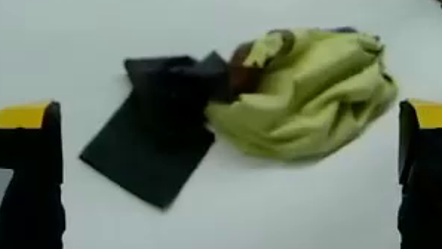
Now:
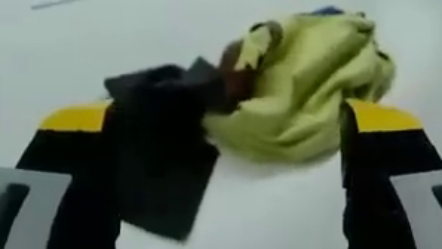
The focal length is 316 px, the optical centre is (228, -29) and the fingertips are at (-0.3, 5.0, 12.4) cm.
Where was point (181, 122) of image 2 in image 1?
[188, 106]
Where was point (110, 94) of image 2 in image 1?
[128, 74]
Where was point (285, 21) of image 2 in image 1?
[299, 32]
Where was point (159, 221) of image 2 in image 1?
[148, 190]
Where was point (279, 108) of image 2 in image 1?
[277, 107]
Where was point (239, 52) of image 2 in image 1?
[249, 51]
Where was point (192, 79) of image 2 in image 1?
[202, 69]
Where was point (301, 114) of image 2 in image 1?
[297, 116]
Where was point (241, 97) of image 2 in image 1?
[244, 90]
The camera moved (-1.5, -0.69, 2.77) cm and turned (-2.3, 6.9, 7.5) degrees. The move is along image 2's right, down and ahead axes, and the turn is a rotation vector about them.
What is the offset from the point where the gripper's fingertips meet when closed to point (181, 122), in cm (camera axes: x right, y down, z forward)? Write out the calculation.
Same point in image 1: (188, 106)
Lens distortion: too large to triangulate
Depth: about 24.0 cm
Right of the camera: about -3.9 cm
Down from the camera: about 12.6 cm
Offset = (right, down, depth) - fingertips = (-3.9, 12.6, 24.0) - (-0.3, 5.0, 12.4) = (-3.6, 7.6, 11.6) cm
Between the fingers? no
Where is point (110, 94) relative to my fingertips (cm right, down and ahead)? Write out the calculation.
Same point in image 1: (128, 74)
Lens distortion: too large to triangulate
Depth: about 27.2 cm
Right of the camera: about -11.4 cm
Down from the camera: about 11.8 cm
Offset = (right, down, depth) - fingertips = (-11.4, 11.8, 27.2) - (-0.3, 5.0, 12.4) = (-11.1, 6.8, 14.8) cm
Between the fingers? no
